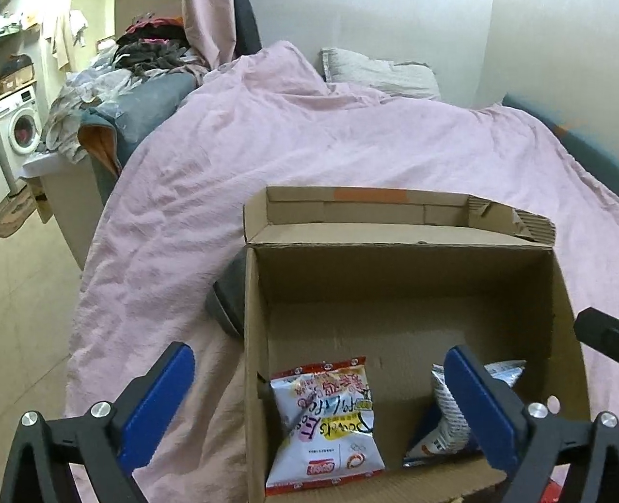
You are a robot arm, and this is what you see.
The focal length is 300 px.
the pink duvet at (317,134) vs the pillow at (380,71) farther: pillow
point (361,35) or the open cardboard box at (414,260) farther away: point (361,35)
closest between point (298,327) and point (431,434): point (431,434)
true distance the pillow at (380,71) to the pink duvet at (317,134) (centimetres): 88.7
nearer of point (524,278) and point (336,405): point (336,405)
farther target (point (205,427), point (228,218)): point (228,218)
